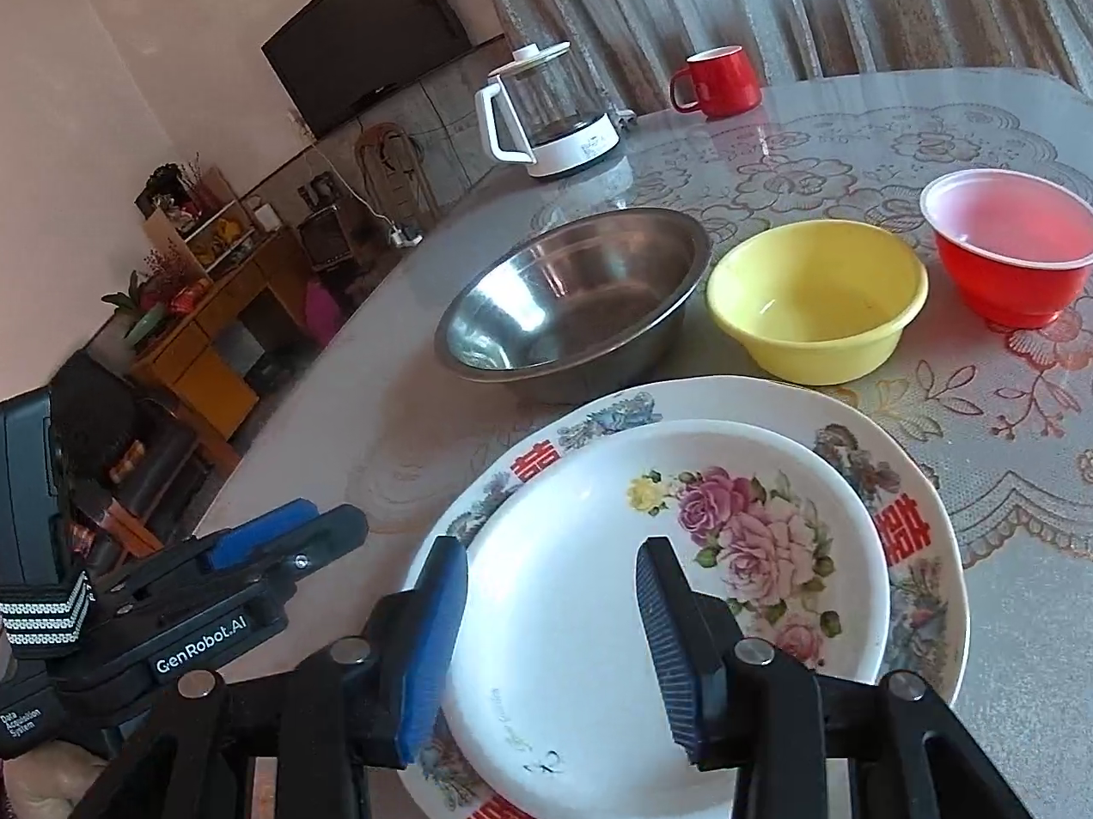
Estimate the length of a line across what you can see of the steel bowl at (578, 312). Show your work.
True size: about 15.4 cm
Edge pixels: (457, 373), (710, 247)
Size in the image = sqrt((710 - 457)^2 + (373 - 247)^2) = 283 px
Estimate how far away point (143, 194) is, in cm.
218.9
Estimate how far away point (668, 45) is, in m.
1.453
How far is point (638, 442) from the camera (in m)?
0.212
